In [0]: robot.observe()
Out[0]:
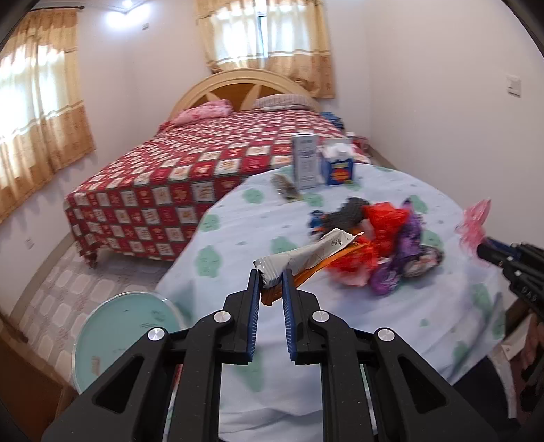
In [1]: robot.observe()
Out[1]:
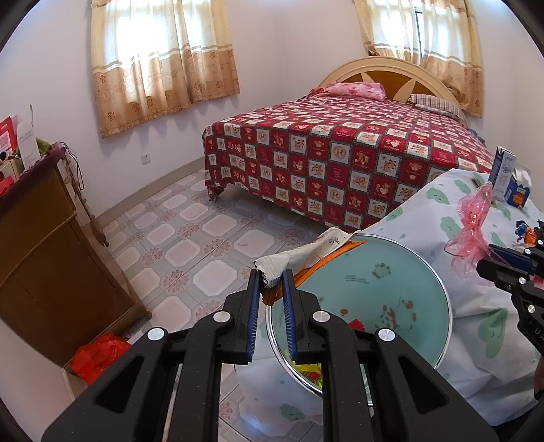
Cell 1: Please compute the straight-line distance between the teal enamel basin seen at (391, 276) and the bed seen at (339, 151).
0.60 meters

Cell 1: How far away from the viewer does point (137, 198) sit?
1.69 meters

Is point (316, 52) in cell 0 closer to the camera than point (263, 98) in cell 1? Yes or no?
yes

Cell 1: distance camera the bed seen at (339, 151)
0.76 meters

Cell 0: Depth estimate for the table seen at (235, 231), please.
0.38 meters

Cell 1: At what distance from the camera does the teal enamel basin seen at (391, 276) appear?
0.28 meters

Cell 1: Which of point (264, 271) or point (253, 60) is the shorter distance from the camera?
point (264, 271)

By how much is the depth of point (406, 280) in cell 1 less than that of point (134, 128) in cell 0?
2.08 meters

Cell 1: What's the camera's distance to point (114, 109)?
1.17 meters

